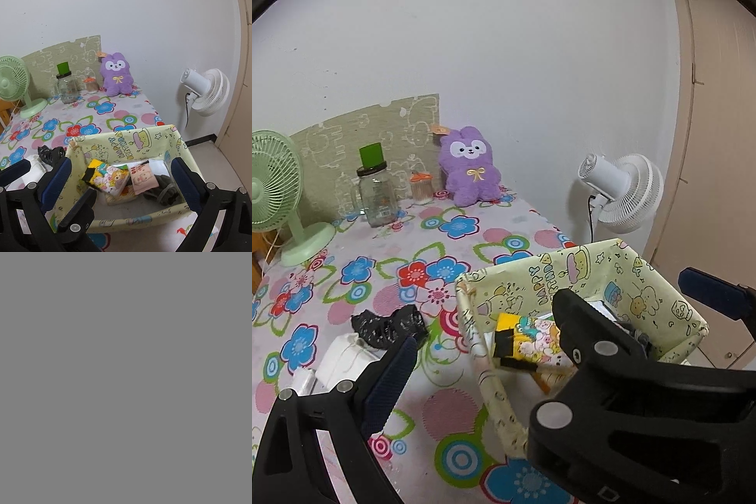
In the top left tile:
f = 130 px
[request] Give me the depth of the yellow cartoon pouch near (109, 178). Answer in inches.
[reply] around 8.0 in
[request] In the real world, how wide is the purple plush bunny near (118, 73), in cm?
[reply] around 13.1 cm
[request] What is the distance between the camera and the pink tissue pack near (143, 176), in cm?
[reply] around 21.0 cm
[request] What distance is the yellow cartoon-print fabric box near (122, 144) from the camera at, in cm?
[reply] around 23.8 cm
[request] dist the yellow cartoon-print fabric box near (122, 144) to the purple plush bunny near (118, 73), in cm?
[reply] around 39.6 cm
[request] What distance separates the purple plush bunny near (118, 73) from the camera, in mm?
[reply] around 541 mm
